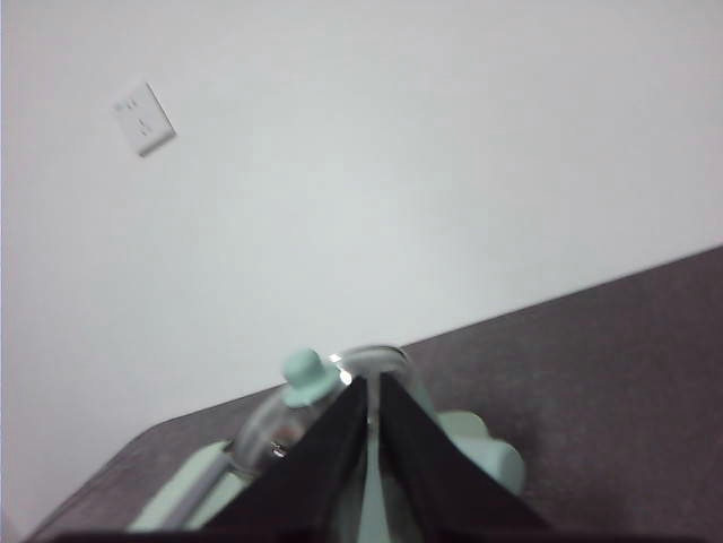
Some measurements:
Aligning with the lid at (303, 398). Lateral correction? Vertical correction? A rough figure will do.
Left 5 cm, down 16 cm.
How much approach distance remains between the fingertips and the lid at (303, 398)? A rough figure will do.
22 cm.
